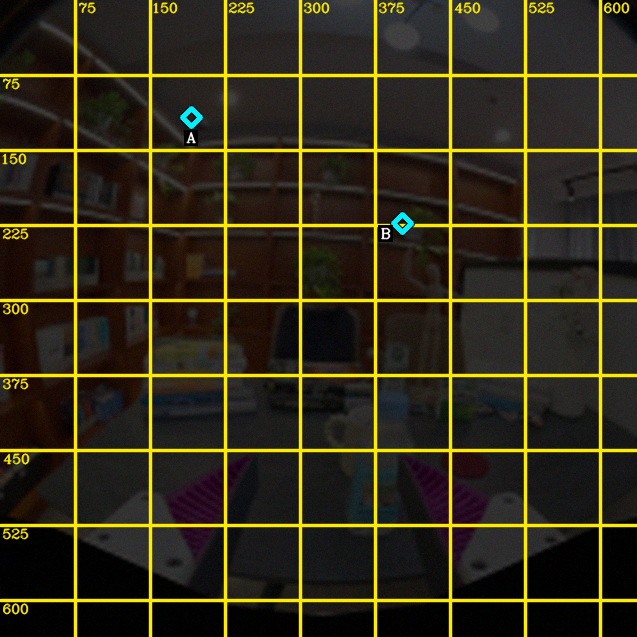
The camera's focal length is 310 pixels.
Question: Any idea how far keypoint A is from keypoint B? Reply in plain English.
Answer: Keypoint A and keypoint B are 217 cm apart.

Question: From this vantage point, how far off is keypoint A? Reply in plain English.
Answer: From the lens, keypoint A is about 211 cm away.

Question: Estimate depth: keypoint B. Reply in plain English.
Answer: Keypoint B appears at a camera distance of 265 cm.

